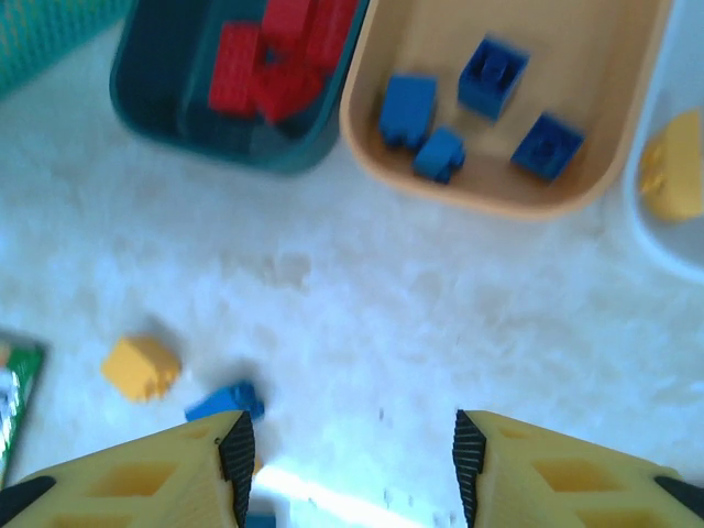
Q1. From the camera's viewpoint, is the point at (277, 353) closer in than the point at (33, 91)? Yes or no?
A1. Yes.

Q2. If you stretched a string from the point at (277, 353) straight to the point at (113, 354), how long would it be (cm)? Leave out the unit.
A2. 12.0

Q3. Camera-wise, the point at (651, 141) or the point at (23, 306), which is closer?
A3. point at (651, 141)

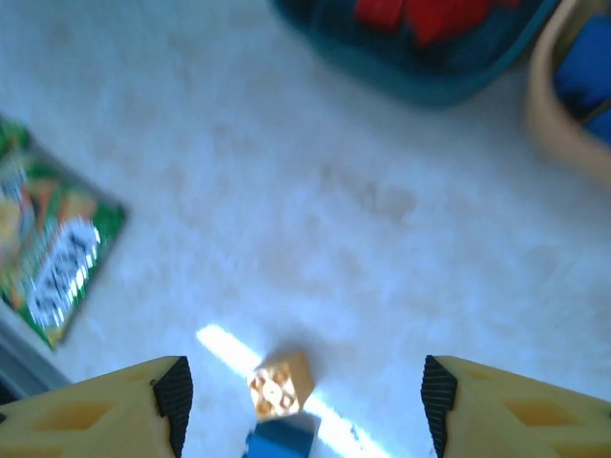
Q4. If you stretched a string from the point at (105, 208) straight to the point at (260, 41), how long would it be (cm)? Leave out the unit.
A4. 18.9

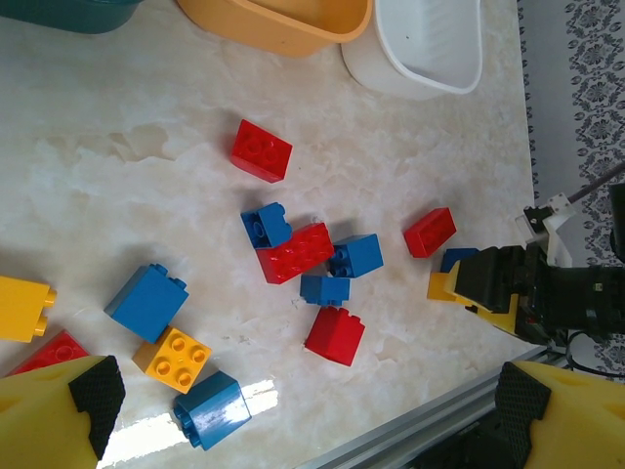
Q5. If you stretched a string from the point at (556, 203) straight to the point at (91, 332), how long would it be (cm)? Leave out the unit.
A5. 42.0

